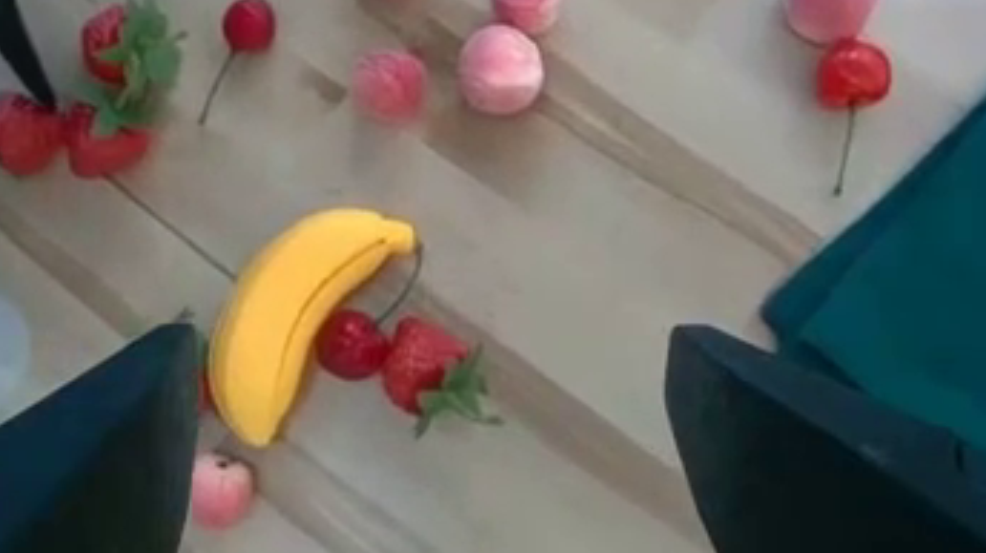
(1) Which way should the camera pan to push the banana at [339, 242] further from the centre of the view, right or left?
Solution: right
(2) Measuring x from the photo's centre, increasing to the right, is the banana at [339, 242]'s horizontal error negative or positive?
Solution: negative
